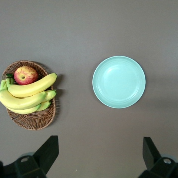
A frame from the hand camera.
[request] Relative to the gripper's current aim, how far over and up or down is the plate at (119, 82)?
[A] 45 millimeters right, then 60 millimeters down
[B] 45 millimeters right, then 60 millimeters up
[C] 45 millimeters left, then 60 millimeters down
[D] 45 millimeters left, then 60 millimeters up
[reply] [B]
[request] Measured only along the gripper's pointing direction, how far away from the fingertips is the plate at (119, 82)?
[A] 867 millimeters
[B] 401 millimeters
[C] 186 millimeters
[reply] [B]
